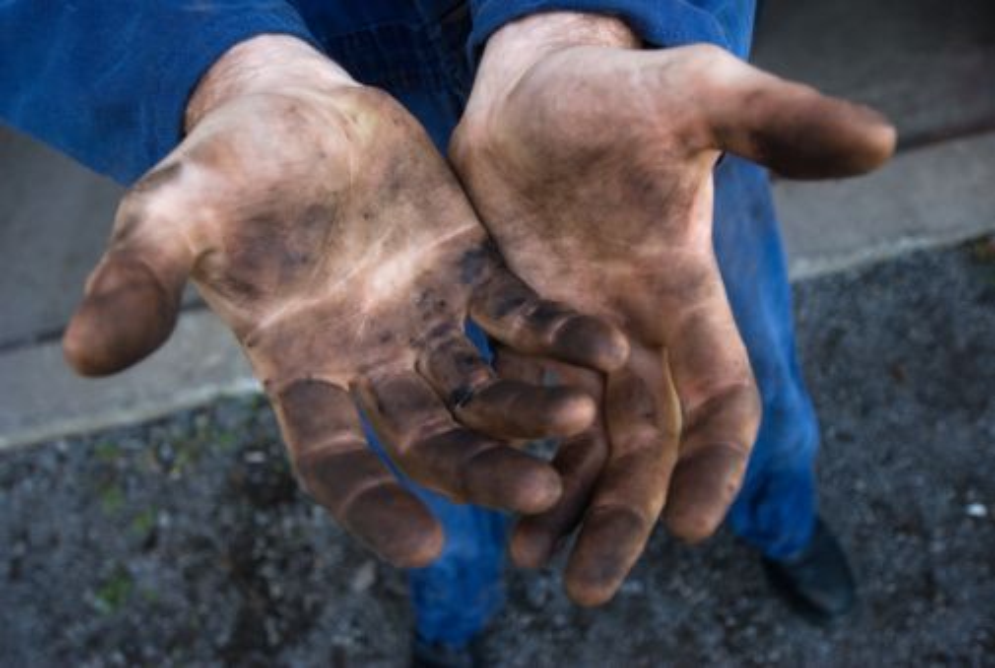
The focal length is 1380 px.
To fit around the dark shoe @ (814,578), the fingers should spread twelve centimetres.
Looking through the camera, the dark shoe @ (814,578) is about two hundred twenty centimetres away.
